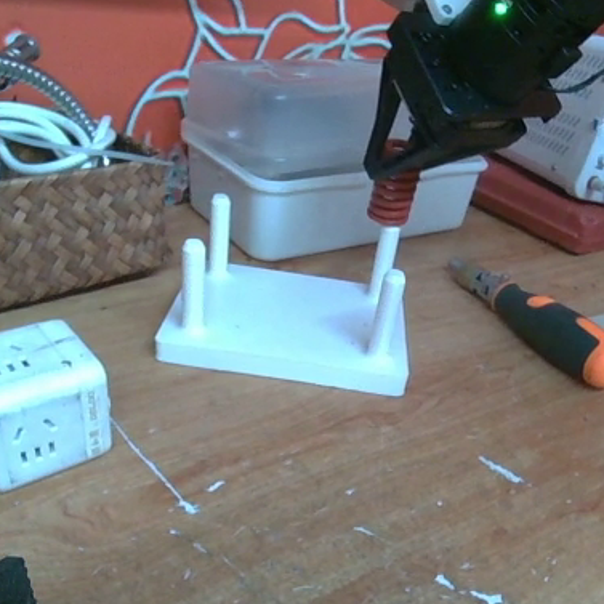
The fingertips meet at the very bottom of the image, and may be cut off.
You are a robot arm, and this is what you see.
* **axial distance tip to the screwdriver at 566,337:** 33.1 cm.
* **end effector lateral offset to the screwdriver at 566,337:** 16.2 cm to the right.
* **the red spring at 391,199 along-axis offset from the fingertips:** 35.8 cm.
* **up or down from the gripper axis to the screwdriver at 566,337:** Down.
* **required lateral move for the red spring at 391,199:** Right.
